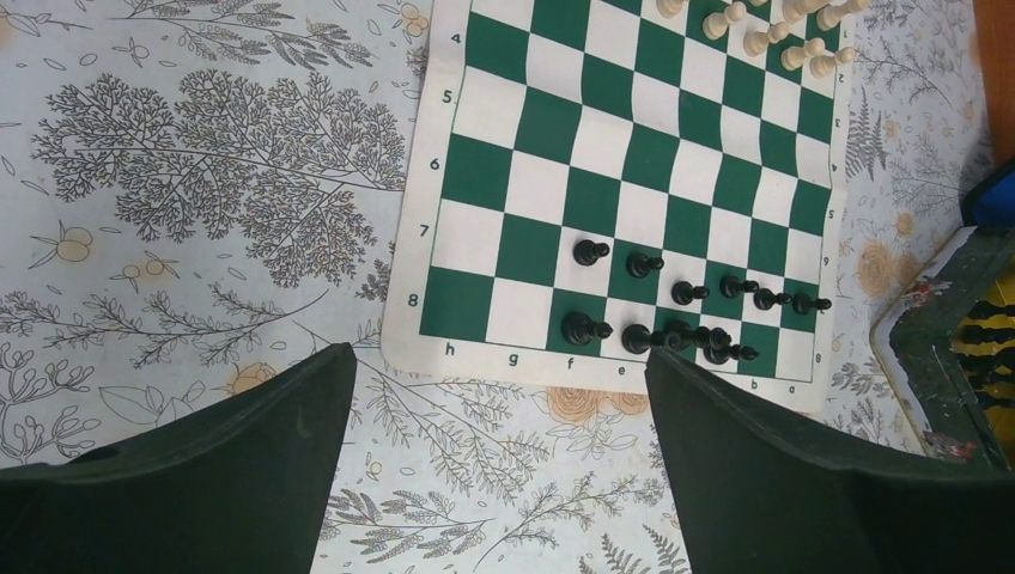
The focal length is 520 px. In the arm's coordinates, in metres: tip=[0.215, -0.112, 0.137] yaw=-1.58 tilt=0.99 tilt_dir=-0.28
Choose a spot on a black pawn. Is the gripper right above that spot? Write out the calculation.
Black pawn: pixel (590, 251)
Going straight down, the gripper lands at: (412, 341)
Error right in the image ≈ 0.104 m
Error up in the image ≈ 0.052 m
Image right, in the arm's axes = (cos(yaw), sin(yaw)) = (cos(-1.58), sin(-1.58)) = (-0.009, -1.000)
Image up, in the arm's axes = (-sin(yaw), cos(yaw)) = (1.000, -0.009)
Move = error right × image right + error up × image up = 0.104 × (-0.009, -1.000) + 0.052 × (1.000, -0.009) = (0.051, -0.104) m
New position = tip + move = (0.215, -0.112) + (0.051, -0.104) = (0.266, -0.216) m
Distance to move = √(0.051² + (-0.104)²) = 0.116 m
Lined up (within 0.02 m)? 0.116 ≥ 0.02, so no
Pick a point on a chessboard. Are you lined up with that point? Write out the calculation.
Chessboard: pixel (618, 226)
Going straight down, the gripper lands at: (412, 341)
Error right in the image ≈ 0.127 m
Error up in the image ≈ 0.070 m
Image right, in the arm's axes = (cos(yaw), sin(yaw)) = (cos(-1.58), sin(-1.58)) = (-0.009, -1.000)
Image up, in the arm's axes = (-sin(yaw), cos(yaw)) = (1.000, -0.009)
Move = error right × image right + error up × image up = 0.127 × (-0.009, -1.000) + 0.070 × (1.000, -0.009) = (0.069, -0.128) m
New position = tip + move = (0.215, -0.112) + (0.069, -0.128) = (0.284, -0.240) m
Distance to move = √(0.069² + (-0.128)²) = 0.145 m
Lined up (within 0.02 m)? 0.145 ≥ 0.02, so no
